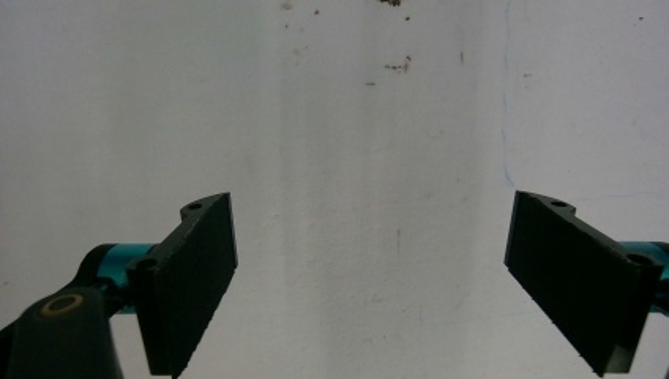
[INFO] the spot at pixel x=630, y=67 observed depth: 18.9 cm.
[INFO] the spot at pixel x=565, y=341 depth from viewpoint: 22.4 cm.
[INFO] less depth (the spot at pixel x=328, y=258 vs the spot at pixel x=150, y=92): The spot at pixel x=150, y=92.
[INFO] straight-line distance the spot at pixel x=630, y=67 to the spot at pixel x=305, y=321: 23.5 cm.
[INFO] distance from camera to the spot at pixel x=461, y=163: 19.2 cm.
